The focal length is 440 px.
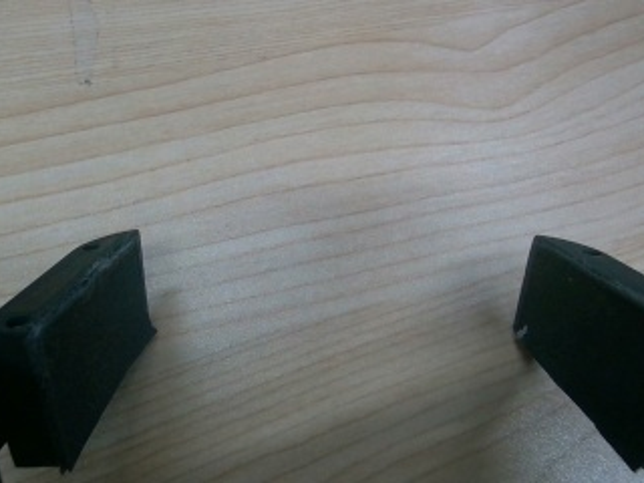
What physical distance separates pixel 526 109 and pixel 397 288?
0.071m

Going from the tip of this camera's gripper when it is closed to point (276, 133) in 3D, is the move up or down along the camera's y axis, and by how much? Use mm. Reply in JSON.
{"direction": "up", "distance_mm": 38}

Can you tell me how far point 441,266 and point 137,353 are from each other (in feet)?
0.236

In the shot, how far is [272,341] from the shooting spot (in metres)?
0.097

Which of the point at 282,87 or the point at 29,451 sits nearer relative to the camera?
the point at 29,451

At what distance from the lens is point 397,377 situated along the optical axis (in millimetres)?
95

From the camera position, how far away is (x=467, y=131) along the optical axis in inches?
5.00

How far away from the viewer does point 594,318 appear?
73mm

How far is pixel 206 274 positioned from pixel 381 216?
0.046 m

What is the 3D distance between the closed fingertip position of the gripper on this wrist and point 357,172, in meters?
0.028

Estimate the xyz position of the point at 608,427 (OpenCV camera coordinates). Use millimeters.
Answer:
(45, 29, 72)

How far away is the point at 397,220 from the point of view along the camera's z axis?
113mm

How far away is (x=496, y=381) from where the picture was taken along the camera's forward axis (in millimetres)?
96

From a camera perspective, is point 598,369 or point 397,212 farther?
point 397,212

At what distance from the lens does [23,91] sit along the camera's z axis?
0.124 meters

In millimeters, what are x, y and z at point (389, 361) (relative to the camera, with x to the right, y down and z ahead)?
(15, 26, 97)

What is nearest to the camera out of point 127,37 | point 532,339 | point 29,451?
point 29,451

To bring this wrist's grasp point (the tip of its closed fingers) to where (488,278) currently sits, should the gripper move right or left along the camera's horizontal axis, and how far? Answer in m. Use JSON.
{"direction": "right", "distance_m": 0.038}

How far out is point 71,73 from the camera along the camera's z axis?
12.8cm

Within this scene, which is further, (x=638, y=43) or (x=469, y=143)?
(x=638, y=43)

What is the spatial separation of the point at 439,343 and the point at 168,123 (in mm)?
93

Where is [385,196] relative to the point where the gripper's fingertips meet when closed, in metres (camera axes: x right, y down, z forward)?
(0.015, -0.019, 0.001)

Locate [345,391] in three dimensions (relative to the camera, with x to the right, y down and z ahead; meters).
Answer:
(0.005, 0.032, 0.093)

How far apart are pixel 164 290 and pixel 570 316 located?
83mm

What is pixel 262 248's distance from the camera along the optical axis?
106 mm

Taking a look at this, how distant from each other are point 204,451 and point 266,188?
6.4cm

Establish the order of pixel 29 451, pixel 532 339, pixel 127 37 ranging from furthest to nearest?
pixel 127 37 > pixel 532 339 > pixel 29 451
